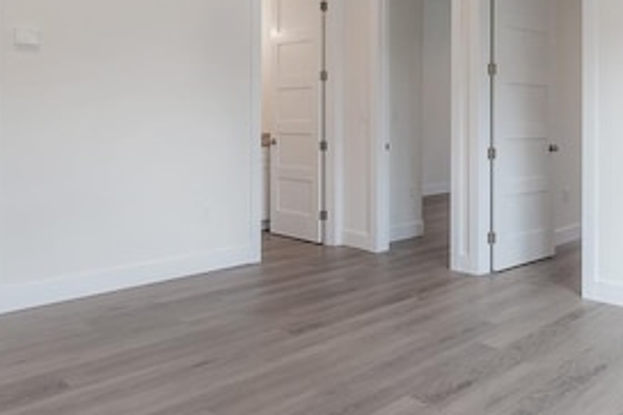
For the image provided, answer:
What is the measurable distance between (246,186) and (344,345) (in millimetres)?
2042

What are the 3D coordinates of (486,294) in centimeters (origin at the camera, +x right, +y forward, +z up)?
(116, 393, -55)

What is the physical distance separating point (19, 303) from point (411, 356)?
241cm

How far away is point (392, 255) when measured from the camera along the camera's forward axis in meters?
5.19

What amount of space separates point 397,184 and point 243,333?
2.86 meters

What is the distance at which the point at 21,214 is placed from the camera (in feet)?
13.0

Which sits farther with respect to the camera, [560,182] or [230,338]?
[560,182]

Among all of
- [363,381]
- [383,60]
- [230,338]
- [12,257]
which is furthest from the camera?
[383,60]

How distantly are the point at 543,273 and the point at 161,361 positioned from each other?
272 centimetres

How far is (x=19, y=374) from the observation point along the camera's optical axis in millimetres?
3061

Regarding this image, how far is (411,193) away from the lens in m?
6.03

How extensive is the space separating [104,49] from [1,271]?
146 cm

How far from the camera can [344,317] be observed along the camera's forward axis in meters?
3.61

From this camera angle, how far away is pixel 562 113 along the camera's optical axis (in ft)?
17.8

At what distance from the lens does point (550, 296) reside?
3.80 m

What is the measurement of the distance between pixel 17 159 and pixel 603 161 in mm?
3520

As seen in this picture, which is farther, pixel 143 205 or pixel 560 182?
pixel 560 182

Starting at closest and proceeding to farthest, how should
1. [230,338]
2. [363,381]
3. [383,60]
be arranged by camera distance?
1. [363,381]
2. [230,338]
3. [383,60]

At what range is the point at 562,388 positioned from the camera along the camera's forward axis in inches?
99.6

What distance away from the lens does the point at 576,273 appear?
430 centimetres

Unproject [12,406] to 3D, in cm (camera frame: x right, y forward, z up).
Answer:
(-113, 273, -75)

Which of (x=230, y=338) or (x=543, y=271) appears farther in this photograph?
(x=543, y=271)

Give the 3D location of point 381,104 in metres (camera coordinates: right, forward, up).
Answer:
(0.63, 5.13, 0.90)
